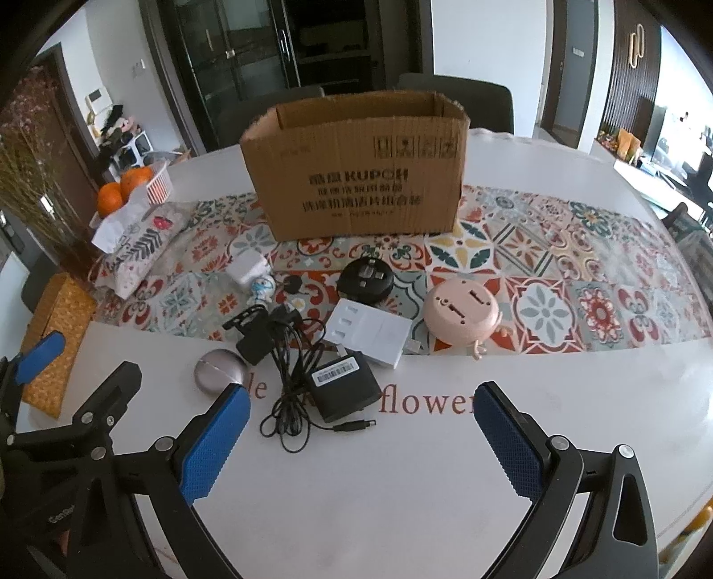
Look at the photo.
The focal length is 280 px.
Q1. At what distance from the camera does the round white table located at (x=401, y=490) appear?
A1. 0.185 metres

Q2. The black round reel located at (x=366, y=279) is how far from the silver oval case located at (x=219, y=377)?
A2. 0.170 metres

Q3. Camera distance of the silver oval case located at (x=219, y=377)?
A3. 0.224 metres

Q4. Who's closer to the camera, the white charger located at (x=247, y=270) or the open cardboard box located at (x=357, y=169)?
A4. the open cardboard box

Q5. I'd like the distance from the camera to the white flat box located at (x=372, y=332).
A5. 0.249 metres

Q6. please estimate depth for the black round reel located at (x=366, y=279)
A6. 0.270 metres

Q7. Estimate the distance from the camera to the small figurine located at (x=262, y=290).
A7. 0.283 metres

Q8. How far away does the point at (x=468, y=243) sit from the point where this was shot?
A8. 0.320 metres

